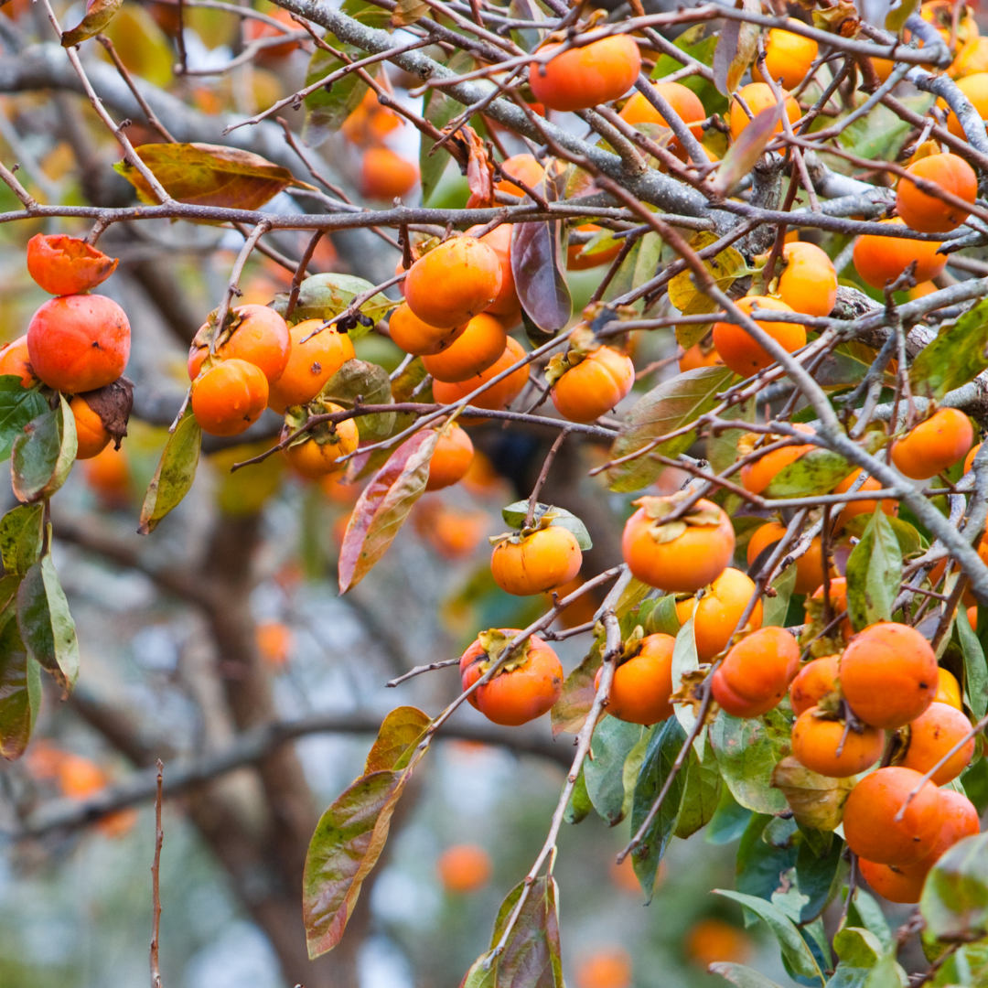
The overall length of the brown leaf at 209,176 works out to 129 mm.
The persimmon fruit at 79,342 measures 59 mm across.
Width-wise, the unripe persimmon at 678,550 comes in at 56 mm.
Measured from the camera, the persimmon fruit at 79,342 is 943 mm away.
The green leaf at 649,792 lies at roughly 983 mm from the camera.
